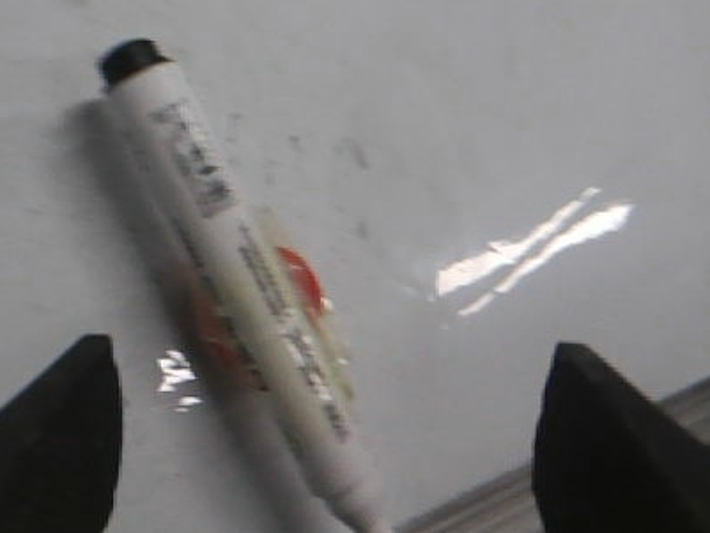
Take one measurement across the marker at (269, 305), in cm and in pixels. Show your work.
Real span ≈ 1.6 cm
Edge pixels: (229, 327), (295, 292)
Apparent span = √((295 − 229)² + (327 − 292)²) = 75 px
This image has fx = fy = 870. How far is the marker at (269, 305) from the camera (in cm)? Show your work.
Distance = focal length × real span / apparent span = 870 × 1.6 / 75 = 18.6 cm
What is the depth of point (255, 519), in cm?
20.2
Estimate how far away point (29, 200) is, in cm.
18.8
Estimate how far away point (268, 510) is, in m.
0.20
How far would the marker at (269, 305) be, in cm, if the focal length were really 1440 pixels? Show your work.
Distance = focal length × real span / apparent span = 1440 × 1.6 / 75 = 30.7 cm
